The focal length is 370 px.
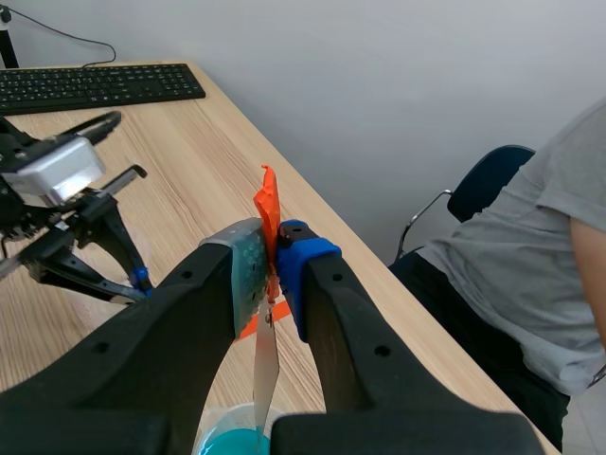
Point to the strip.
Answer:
(266, 364)

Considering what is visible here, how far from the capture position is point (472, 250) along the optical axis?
726mm

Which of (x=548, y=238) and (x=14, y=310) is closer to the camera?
(x=14, y=310)

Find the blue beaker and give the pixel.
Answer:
(232, 442)

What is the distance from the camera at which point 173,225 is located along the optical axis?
0.529m

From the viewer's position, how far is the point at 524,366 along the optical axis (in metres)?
0.677

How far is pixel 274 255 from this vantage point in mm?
121

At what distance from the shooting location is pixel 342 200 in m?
1.087

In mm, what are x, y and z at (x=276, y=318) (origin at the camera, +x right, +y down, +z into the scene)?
(-40, 117, 469)

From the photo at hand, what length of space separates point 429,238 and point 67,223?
0.958m

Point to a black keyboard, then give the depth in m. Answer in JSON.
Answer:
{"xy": [96, 85], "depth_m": 0.675}

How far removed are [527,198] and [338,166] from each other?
47.5cm

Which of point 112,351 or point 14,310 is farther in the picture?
point 14,310

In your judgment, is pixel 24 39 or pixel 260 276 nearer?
pixel 260 276

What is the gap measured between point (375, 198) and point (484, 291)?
438mm

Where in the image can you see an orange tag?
(267, 211)

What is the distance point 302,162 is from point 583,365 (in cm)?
75.9

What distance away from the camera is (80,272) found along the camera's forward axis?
0.280 metres

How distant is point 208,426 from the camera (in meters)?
0.369

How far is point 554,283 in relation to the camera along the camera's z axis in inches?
24.85

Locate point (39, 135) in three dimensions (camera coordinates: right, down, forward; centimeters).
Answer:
(-42.6, -14.2, 57.8)
